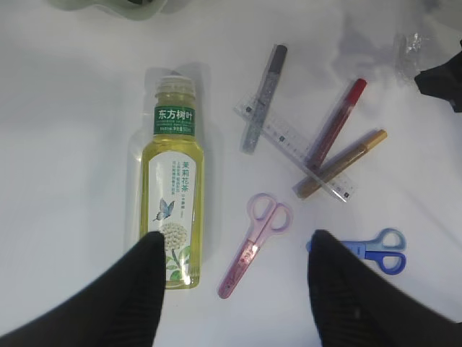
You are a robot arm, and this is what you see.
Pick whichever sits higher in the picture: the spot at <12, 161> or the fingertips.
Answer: the spot at <12, 161>
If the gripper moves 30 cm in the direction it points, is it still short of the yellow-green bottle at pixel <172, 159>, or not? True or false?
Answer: false
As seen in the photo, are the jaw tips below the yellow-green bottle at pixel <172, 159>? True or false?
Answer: true
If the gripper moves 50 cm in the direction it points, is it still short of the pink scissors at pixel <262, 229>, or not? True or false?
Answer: false
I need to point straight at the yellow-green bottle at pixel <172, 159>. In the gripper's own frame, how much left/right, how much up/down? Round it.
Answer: left: 6 cm, down: 4 cm
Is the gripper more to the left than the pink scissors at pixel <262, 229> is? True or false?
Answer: true
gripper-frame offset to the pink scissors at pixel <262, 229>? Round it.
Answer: right: 3 cm, down: 14 cm, forward: 25 cm
